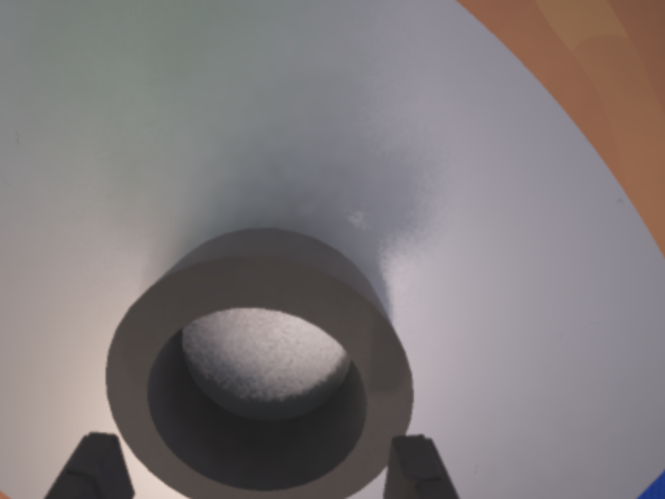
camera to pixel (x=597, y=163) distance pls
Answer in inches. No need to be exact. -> Around 7 inches.
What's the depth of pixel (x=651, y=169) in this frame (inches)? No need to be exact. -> It's about 7 inches away.
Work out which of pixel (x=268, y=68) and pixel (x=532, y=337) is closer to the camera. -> Pixel (x=268, y=68) is the nearer one.
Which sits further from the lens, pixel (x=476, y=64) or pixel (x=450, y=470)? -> It would be pixel (x=450, y=470).
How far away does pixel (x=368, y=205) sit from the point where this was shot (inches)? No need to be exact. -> The camera is 7 inches from pixel (x=368, y=205).
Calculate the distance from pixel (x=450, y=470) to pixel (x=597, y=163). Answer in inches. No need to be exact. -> 7 inches or so.
